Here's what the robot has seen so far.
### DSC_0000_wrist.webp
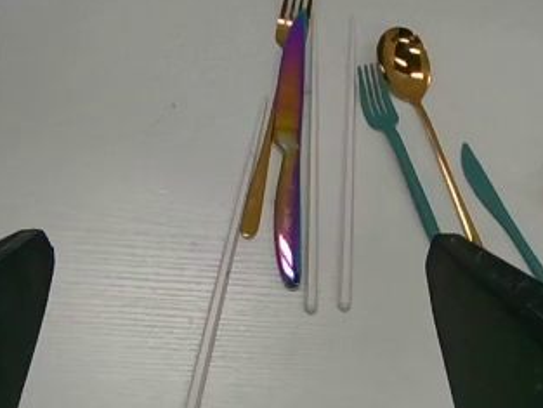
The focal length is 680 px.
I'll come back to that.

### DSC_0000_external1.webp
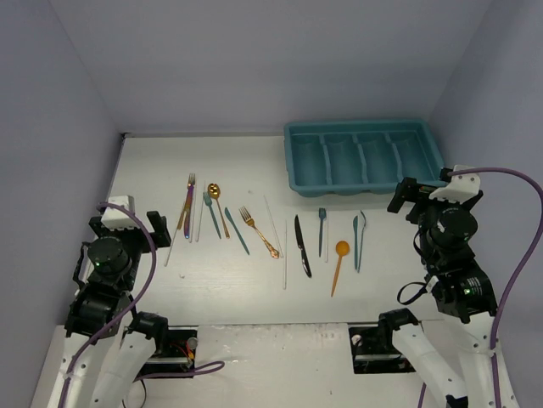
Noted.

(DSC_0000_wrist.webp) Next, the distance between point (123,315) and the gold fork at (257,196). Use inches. 4.4
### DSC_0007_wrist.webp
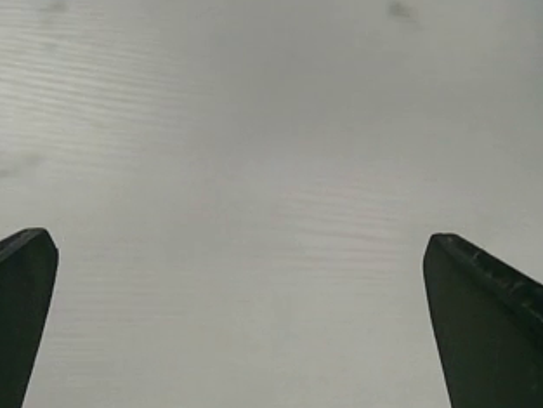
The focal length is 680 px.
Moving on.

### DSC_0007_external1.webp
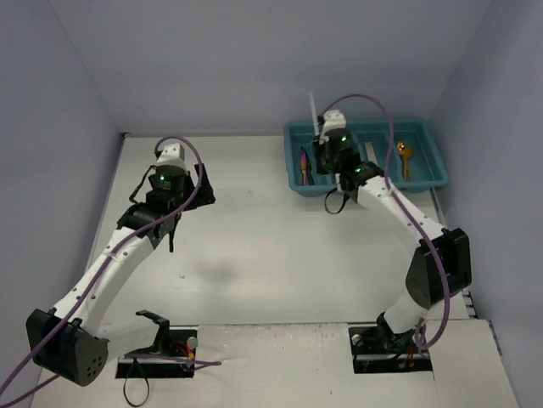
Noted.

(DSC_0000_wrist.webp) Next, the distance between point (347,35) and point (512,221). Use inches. 7.1
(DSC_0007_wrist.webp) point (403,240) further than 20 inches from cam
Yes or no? No
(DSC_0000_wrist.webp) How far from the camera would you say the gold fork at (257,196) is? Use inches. 17.3
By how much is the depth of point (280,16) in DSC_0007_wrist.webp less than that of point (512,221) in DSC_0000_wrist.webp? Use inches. 2.9
